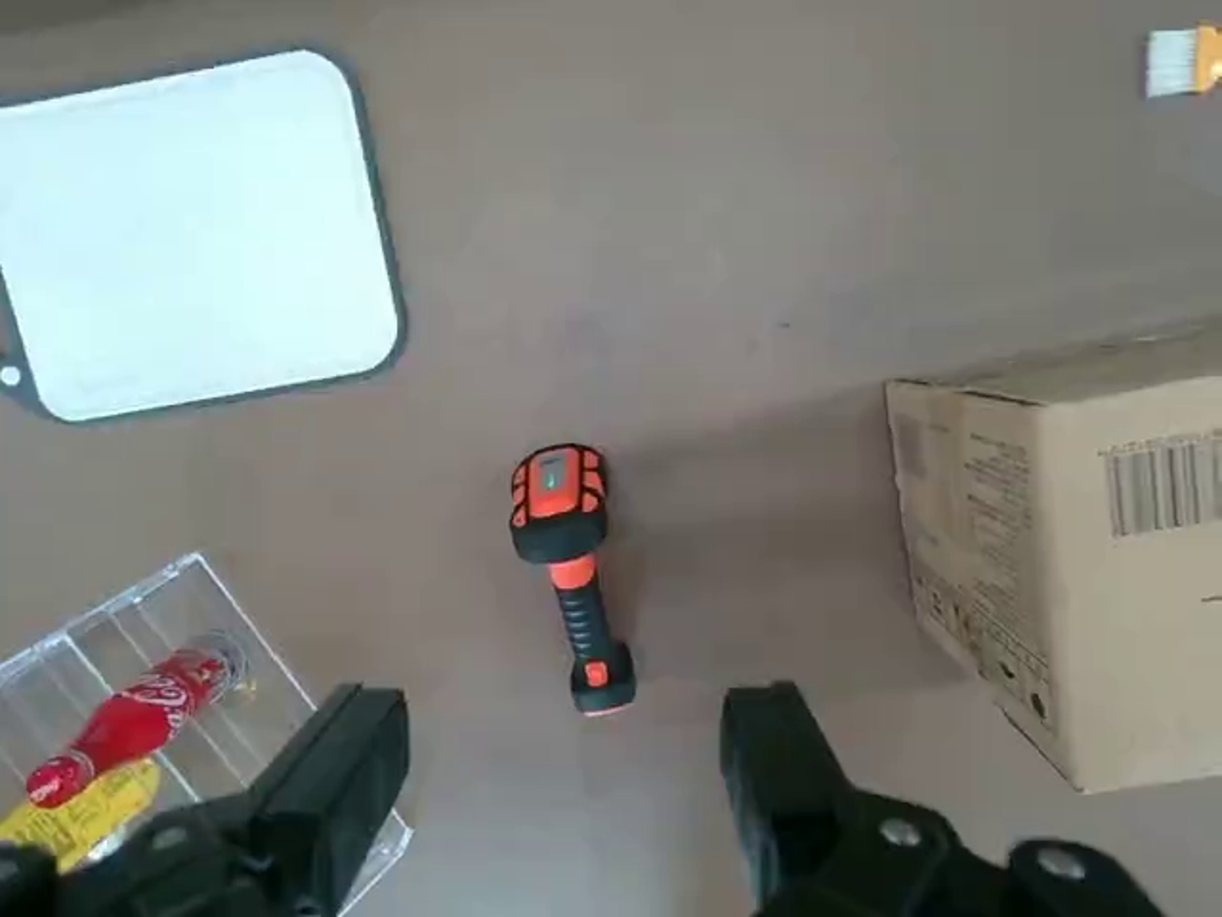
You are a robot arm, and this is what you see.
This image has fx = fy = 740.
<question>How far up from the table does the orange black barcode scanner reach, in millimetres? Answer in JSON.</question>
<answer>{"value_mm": 98}</answer>
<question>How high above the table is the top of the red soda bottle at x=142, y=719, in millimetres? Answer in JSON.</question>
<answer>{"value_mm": 190}</answer>
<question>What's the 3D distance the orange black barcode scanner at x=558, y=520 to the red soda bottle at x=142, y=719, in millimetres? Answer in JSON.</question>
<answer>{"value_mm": 317}</answer>
